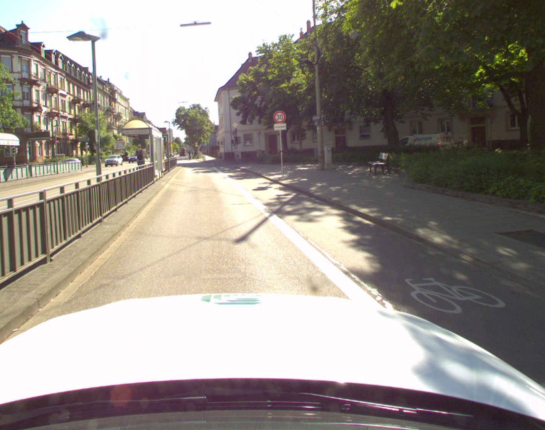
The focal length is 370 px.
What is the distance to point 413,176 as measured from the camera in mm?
11434

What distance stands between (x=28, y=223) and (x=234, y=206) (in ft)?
19.9

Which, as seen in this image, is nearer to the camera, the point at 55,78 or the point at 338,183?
the point at 338,183

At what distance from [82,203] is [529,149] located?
47.9 ft

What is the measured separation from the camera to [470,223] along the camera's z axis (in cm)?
697

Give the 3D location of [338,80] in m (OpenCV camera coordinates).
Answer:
(3.75, -7.81, 21.39)

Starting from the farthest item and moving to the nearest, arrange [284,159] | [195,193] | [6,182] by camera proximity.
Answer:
1. [284,159]
2. [6,182]
3. [195,193]

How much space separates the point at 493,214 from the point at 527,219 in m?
0.51

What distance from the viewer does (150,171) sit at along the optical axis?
1521cm

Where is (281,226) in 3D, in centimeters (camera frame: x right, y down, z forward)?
(12, 19, 735)

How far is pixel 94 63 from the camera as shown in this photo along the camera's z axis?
7.32 m

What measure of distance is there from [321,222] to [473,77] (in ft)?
56.2

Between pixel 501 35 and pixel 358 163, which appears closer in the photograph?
pixel 501 35

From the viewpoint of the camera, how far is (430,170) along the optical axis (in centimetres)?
1095

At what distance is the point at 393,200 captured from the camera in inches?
374

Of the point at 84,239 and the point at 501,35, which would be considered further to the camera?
the point at 501,35

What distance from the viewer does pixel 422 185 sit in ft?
35.2

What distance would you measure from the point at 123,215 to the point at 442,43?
726 centimetres

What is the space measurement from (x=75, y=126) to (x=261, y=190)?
5864 cm

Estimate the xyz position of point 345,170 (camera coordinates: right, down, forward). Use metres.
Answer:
(3.49, -2.26, 18.89)

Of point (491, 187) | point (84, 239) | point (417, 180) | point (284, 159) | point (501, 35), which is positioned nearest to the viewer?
point (84, 239)

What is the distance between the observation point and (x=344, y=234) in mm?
6762

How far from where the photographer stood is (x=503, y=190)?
837 cm
